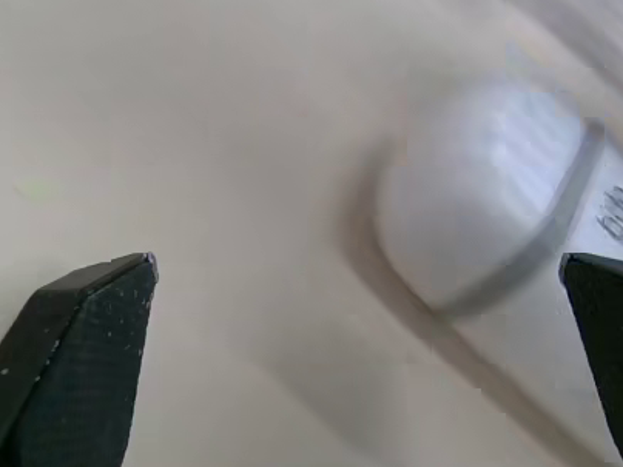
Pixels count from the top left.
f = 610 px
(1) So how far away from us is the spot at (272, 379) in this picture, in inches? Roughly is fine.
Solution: 5 inches
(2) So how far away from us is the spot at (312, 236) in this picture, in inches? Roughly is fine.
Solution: 5 inches
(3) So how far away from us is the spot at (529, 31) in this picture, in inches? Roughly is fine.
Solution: 10 inches
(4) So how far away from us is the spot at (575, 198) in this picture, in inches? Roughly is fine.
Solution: 6 inches
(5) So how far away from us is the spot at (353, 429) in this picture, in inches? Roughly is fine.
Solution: 5 inches
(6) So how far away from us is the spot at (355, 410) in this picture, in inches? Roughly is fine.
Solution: 5 inches
